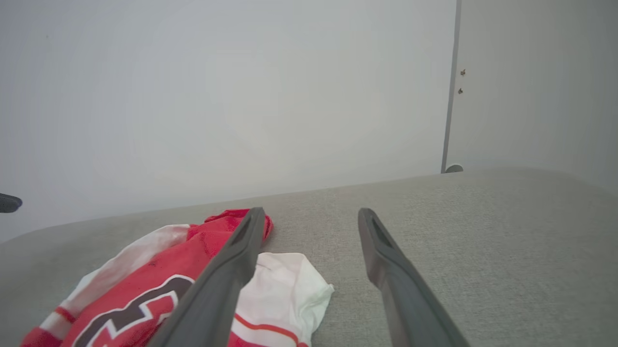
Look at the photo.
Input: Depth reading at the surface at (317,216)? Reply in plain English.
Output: Depth: 30.9 cm.
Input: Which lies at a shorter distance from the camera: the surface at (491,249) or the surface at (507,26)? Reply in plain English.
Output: That would be the surface at (491,249).
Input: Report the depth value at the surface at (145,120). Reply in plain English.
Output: Its depth is about 47.3 cm.
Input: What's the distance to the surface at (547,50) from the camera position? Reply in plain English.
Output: 47.5 cm from the camera.
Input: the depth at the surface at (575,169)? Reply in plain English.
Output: About 59.1 cm from the camera.
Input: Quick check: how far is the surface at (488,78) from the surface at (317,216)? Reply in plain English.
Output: Somewhere around 50.3 cm.
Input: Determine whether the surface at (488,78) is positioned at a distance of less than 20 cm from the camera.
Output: nope
